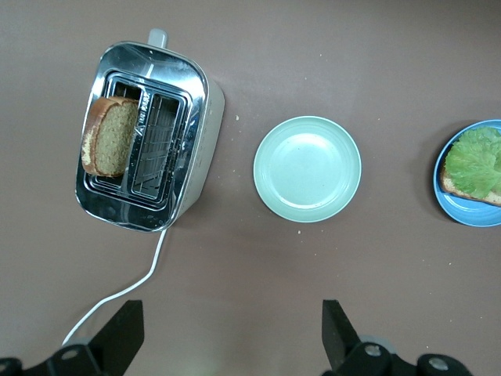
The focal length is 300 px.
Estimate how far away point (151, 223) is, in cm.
42.5
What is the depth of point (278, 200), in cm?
58.6
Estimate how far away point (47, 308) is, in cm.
66.3
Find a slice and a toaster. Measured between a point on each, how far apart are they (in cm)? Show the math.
Slice: at (112, 117), depth ≈ 37.3 cm
Toaster: at (182, 102), depth ≈ 39.2 cm
Offset across the image ≈ 8.6 cm
Depth offset = 39.2 - 37.3 = 1.9 cm
Total distance = √(offset across the image² + depth offset²) = √(8.6² + 1.9²) = 8.8 cm
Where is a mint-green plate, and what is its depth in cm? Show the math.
Pixel: (307, 160)
Opposite edges: (254, 169), (361, 169)
Size in the image = 361 - 254 = 107 px
Actual size ≈ 19.8 cm
Distance = focal length × actual size / size in the image = 300 × 19.8 / 107 = 55.5 cm
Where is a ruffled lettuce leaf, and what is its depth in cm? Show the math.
Pixel: (473, 157)
Opposite edges: (472, 129), (472, 197)
Size in the image = 197 - 129 = 68 px
Actual size ≈ 12.3 cm
Distance = focal length × actual size / size in the image = 300 × 12.3 / 68 = 54.3 cm
